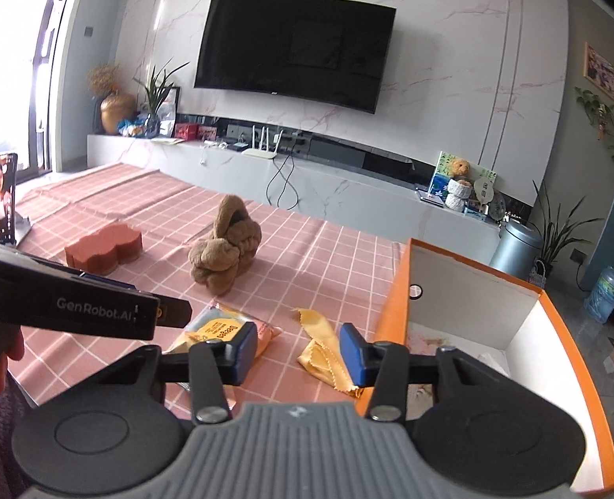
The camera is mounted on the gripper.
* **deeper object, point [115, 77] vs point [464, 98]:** point [115, 77]
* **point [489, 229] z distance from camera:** 1.4 m
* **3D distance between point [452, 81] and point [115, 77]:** 2.6 m
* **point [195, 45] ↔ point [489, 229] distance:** 2.3 m
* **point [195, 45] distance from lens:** 1.6 m
